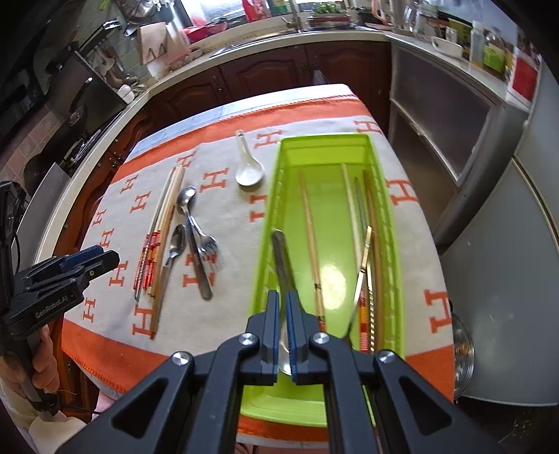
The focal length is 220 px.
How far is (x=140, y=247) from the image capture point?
28.6 cm

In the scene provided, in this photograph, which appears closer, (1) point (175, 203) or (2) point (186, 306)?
(2) point (186, 306)

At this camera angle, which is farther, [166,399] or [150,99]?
[150,99]

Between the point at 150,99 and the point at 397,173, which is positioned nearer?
the point at 397,173

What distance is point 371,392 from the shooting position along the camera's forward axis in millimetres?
60

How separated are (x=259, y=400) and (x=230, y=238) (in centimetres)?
18.0

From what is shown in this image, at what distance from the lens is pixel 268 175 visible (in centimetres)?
29.0

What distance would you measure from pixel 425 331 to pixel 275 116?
42.2cm

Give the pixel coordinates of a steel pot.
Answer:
[461, 352]

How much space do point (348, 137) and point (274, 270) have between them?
0.616 ft

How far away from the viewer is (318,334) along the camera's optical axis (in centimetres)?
8.1

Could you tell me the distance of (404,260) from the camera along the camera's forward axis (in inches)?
7.49

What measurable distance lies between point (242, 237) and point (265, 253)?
2.93 inches

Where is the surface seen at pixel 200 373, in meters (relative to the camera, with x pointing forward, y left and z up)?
(0.063, 0.029, -0.048)

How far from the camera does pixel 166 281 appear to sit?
0.241m

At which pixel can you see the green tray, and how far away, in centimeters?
(269,223), 19.9 centimeters

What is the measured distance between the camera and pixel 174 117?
2.687 ft

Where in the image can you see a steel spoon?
(280, 251)

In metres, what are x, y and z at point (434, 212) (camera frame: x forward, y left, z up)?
(0.653, -0.586, 0.106)

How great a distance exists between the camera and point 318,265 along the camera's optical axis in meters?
0.210
